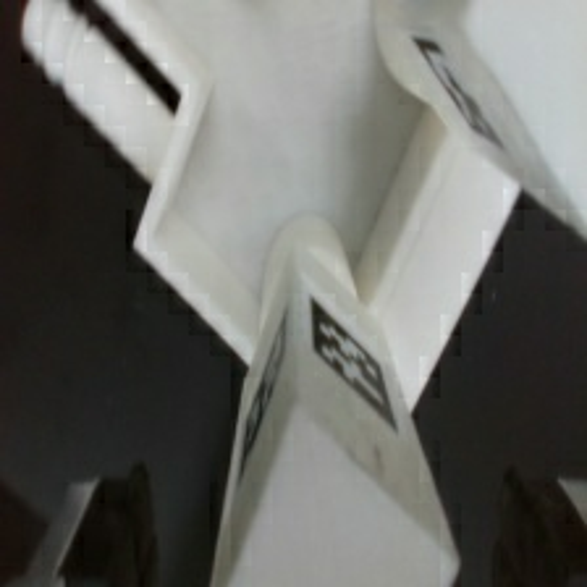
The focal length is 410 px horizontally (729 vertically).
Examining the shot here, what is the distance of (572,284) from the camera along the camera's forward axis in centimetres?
16.2

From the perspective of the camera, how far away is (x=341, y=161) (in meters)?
0.148

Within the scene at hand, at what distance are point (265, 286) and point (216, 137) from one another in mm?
34

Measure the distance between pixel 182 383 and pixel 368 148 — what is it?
0.088m

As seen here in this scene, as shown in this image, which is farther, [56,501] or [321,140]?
[56,501]

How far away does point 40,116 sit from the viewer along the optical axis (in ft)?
0.471

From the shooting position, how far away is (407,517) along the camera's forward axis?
0.214 ft

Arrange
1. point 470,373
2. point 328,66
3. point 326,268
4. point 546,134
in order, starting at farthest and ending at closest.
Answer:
1. point 470,373
2. point 328,66
3. point 326,268
4. point 546,134

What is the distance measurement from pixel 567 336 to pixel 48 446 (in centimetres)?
21.0

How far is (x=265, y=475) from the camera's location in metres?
0.065

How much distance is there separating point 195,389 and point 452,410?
4.11 inches

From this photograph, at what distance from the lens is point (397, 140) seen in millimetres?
148

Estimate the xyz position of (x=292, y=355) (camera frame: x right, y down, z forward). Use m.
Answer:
(-0.001, 0.007, 0.074)

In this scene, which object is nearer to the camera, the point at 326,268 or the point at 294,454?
the point at 294,454

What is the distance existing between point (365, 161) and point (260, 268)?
0.146ft

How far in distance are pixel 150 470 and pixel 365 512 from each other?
12.9 centimetres

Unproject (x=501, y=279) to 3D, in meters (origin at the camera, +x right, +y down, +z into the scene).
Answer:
(0.079, -0.002, 0.161)

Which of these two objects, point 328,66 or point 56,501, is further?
point 56,501

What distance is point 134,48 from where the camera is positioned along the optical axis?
0.139 m

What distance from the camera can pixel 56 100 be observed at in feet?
0.468

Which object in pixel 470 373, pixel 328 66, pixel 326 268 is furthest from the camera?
pixel 470 373

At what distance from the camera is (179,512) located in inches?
6.87

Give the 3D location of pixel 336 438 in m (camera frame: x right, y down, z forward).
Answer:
(0.006, 0.013, 0.064)
